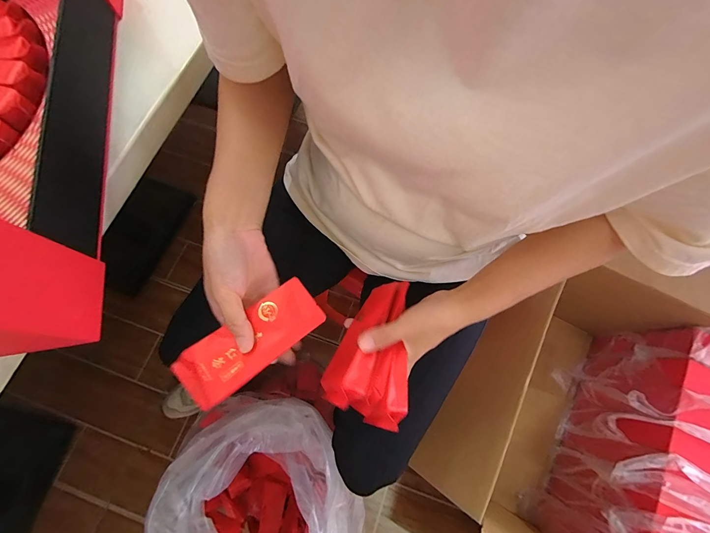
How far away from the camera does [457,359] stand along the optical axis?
1.527ft

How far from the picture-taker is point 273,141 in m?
0.332

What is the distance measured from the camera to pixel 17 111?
25.0 cm

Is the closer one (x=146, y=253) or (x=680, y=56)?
(x=680, y=56)

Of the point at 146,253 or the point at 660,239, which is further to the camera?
the point at 146,253

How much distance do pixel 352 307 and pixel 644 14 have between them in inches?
36.76

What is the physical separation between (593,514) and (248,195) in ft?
3.170

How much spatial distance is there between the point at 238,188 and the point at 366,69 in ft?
0.556

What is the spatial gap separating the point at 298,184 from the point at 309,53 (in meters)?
0.246

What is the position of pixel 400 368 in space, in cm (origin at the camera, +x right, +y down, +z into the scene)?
(4.8, 10.6, 32.9)

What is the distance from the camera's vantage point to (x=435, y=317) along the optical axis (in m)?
0.323

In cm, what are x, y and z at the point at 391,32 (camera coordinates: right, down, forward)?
(2.1, -13.4, 18.1)

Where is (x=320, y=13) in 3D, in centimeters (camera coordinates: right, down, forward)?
(-2.0, -14.4, 18.0)

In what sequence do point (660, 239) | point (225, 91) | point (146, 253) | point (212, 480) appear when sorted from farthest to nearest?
point (146, 253) > point (212, 480) > point (225, 91) > point (660, 239)

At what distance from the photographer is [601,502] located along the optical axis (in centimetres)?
70.1

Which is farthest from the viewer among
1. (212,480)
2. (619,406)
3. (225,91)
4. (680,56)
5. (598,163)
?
(619,406)

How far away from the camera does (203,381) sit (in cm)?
28.4

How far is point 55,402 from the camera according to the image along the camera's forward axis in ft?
2.530

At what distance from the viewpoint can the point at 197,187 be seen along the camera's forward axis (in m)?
1.151

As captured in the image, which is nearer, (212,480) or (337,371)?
(337,371)

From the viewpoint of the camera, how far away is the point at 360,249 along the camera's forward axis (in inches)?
16.57

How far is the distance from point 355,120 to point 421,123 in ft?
0.163

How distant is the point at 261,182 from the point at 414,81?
190 millimetres
